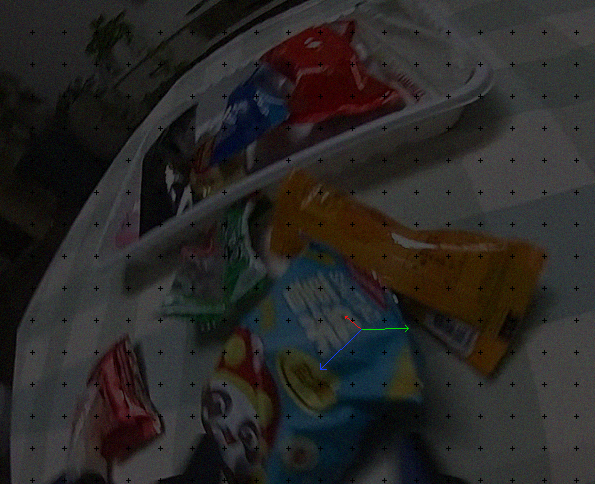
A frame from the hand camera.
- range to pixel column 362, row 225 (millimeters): 143
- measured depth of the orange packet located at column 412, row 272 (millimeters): 127
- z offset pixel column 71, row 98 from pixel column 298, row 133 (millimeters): 1742
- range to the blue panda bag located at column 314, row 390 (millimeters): 107
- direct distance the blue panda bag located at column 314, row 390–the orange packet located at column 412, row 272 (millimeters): 50
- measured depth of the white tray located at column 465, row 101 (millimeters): 159
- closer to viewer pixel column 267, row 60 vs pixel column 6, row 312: pixel column 267, row 60
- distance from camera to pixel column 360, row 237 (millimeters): 141
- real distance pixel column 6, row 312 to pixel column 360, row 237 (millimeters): 3273
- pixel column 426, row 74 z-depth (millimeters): 197
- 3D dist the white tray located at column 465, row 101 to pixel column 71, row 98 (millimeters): 2401
